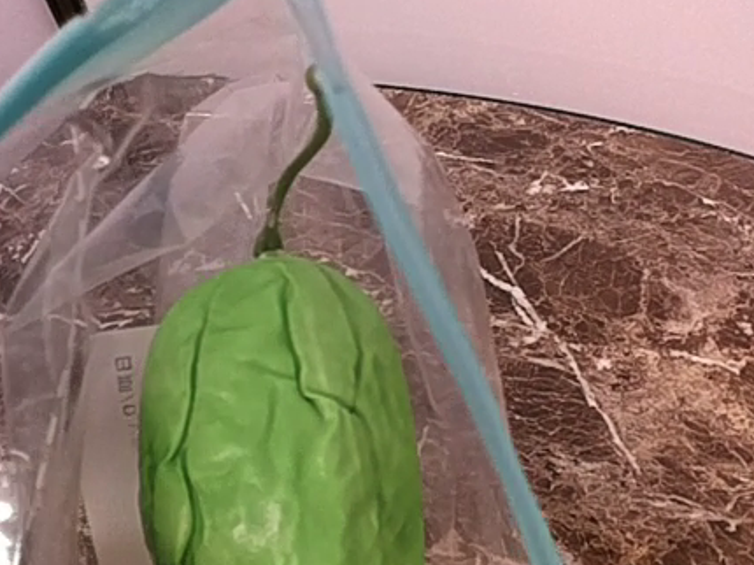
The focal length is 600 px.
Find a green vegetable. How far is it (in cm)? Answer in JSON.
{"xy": [279, 453], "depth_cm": 7.1}
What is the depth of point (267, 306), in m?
0.079
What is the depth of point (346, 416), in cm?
7.3
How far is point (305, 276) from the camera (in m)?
0.083
